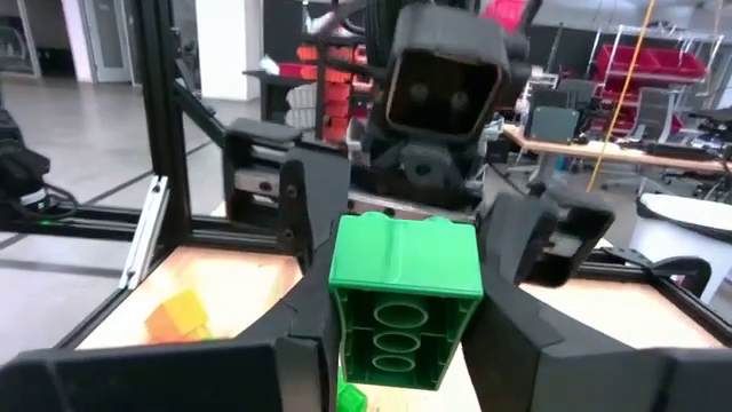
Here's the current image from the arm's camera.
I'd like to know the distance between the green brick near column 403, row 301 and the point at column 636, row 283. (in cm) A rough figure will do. Around 63 cm
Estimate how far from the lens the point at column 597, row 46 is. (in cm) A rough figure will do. Around 431 cm
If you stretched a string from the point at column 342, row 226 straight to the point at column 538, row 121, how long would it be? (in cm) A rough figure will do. Around 223 cm
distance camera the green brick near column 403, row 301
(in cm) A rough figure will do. Around 8 cm
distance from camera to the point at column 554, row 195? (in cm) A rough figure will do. Around 16 cm
